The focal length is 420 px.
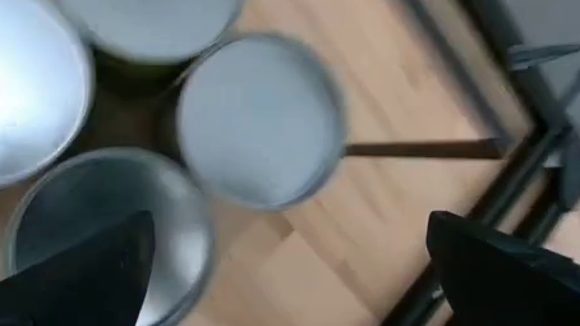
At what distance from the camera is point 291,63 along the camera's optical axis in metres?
0.17

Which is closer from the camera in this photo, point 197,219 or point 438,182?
point 197,219

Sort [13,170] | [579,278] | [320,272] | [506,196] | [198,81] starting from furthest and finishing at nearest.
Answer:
[506,196], [320,272], [198,81], [13,170], [579,278]

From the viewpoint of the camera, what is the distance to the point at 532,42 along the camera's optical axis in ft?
1.34

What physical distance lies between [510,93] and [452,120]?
0.08 metres

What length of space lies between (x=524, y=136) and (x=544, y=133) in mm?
18

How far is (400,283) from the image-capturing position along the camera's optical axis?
362 mm

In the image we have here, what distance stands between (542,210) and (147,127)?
372 millimetres

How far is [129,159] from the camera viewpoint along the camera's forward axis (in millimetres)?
143

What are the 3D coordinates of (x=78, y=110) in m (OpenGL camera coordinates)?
(-0.071, 0.018, -0.134)

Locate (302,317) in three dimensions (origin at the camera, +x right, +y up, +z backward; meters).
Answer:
(0.009, -0.119, -0.323)

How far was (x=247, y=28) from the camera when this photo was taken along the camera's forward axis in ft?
1.00

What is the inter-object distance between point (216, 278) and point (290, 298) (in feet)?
0.20

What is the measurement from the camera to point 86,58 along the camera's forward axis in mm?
134

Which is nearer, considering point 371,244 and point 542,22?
point 371,244

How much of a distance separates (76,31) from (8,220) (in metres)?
0.13

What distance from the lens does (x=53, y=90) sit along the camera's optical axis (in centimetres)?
13.1

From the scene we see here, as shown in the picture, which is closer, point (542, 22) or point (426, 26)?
point (426, 26)

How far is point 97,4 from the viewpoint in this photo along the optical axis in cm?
13.3

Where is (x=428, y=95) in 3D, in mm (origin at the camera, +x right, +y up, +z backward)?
(121, 60, -374)

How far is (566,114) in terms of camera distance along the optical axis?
429 millimetres

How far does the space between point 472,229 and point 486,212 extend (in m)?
0.32

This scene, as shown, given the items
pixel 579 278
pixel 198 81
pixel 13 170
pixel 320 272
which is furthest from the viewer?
pixel 320 272
